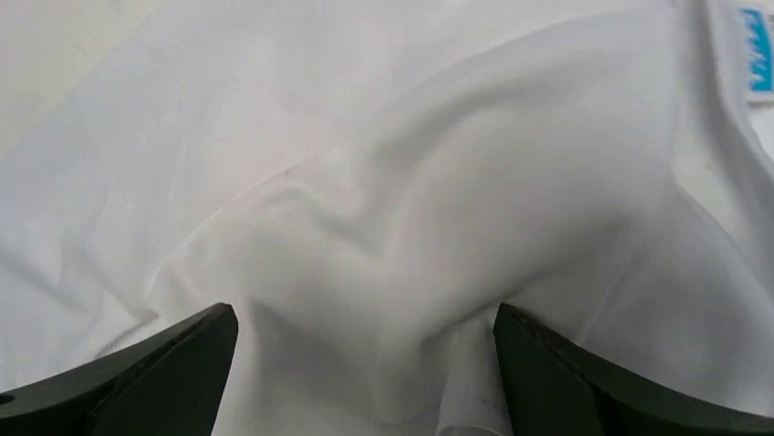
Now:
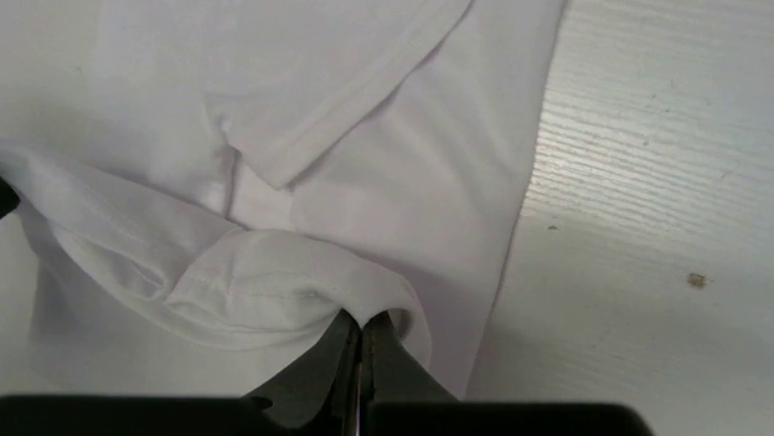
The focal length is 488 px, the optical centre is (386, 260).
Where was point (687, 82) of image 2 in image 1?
out of view
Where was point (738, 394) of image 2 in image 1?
out of view
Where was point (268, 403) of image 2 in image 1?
on the gripper
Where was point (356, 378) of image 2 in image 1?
on the gripper
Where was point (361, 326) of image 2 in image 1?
on the gripper
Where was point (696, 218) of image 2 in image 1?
out of view
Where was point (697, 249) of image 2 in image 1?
out of view
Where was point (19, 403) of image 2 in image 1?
on the gripper
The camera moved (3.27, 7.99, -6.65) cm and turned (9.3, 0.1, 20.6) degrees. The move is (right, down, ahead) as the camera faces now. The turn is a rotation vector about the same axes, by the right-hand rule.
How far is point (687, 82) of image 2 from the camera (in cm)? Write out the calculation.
In image 1: out of view, so can't triangulate
Depth ≈ 17.5 cm
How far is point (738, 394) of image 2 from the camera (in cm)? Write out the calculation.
In image 1: out of view, so can't triangulate
Depth ≈ 17.9 cm
